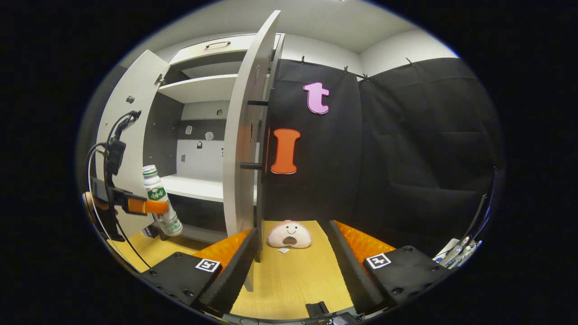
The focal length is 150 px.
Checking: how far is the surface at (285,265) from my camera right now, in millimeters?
467 millimeters
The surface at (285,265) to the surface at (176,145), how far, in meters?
0.87 meters
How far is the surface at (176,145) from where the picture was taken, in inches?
24 inches
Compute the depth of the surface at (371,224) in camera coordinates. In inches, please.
33 inches
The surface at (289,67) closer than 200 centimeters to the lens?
yes
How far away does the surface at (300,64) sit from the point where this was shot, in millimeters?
880 millimeters
